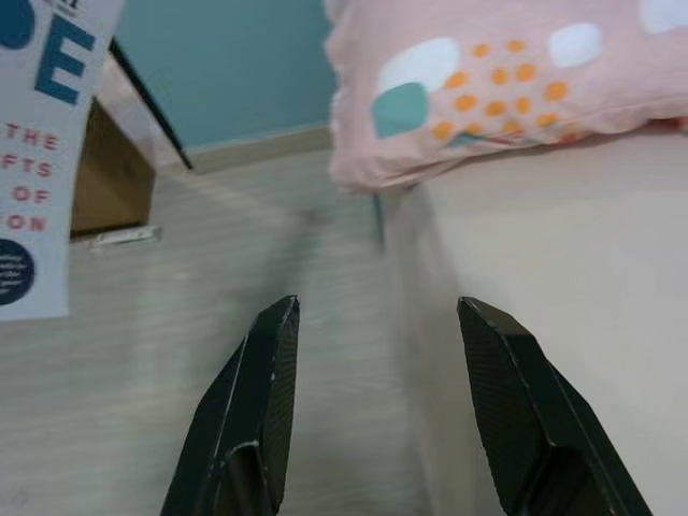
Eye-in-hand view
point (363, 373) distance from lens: 80.0 cm
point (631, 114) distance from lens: 36.4 cm
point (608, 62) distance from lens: 33.9 cm
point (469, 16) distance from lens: 35.3 cm
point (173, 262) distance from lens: 91.5 cm
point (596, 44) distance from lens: 33.5 cm
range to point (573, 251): 31.3 cm
